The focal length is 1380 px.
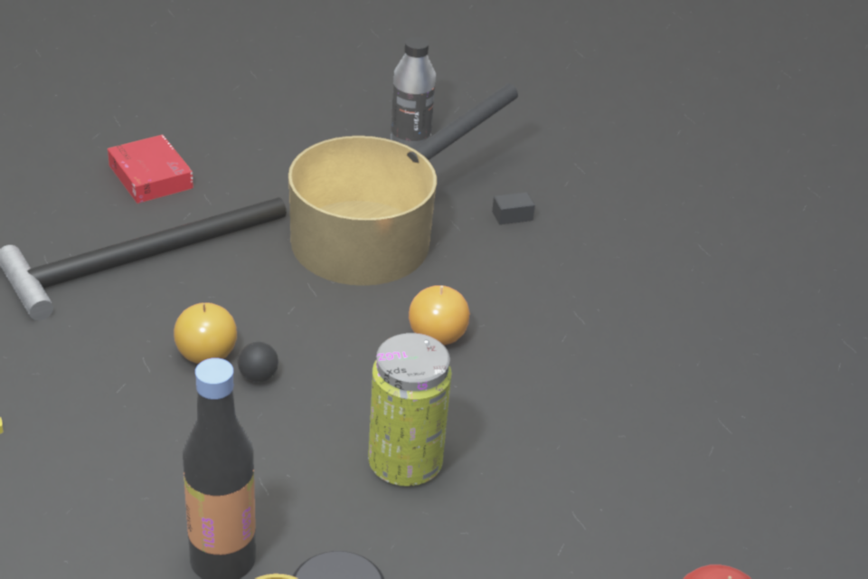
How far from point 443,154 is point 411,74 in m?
0.12

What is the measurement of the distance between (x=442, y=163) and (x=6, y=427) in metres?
0.68

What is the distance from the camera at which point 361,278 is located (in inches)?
62.09

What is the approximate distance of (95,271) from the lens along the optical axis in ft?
5.12

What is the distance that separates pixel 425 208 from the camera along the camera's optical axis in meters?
1.56

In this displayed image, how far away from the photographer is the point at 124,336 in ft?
4.88

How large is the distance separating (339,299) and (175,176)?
11.22 inches

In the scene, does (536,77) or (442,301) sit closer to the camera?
(442,301)

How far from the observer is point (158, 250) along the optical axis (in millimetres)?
1589

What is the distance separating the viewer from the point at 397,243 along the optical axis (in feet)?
5.12

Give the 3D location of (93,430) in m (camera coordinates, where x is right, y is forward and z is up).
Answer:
(-0.340, 1.378, -0.140)

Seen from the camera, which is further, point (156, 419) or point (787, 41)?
point (787, 41)

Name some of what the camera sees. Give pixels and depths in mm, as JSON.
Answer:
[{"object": "block", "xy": [513, 208], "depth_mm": 1682}, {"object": "box", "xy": [150, 168], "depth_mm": 1692}]

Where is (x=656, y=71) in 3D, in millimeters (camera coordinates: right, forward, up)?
(325, 2014, 318)

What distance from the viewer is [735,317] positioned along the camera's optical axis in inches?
62.33

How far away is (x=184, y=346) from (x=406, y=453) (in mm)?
279

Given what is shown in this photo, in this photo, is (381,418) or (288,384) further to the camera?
(288,384)

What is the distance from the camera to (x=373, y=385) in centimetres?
129.2
